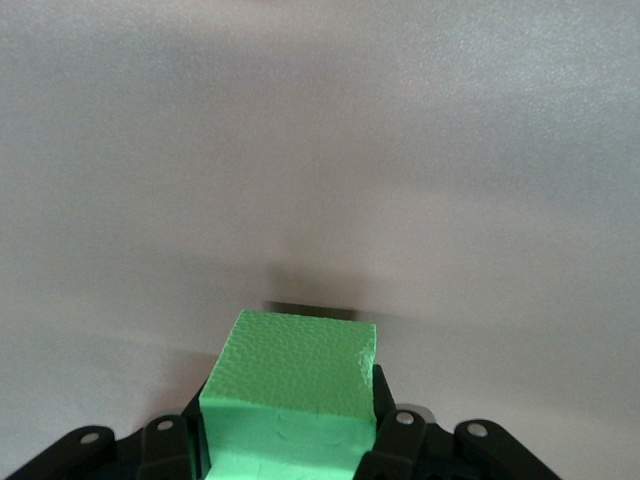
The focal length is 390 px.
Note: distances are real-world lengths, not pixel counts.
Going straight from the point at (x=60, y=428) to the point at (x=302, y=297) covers 0.184 metres.
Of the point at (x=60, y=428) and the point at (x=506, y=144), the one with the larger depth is the point at (x=60, y=428).
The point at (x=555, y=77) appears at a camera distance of 0.139 metres.
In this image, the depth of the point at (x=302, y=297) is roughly 0.185 metres.
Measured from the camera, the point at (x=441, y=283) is 0.176 metres away.
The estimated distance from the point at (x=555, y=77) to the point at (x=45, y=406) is 0.310 metres.
